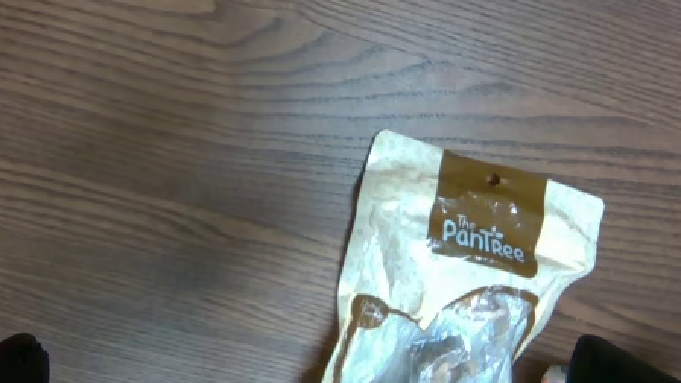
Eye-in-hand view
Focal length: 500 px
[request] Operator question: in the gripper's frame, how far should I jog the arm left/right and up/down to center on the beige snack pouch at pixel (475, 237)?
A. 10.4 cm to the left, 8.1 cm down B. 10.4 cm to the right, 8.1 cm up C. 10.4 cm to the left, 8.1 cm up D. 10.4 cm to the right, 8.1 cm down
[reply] D
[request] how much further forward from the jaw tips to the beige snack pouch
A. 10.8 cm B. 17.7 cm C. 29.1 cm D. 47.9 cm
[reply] B
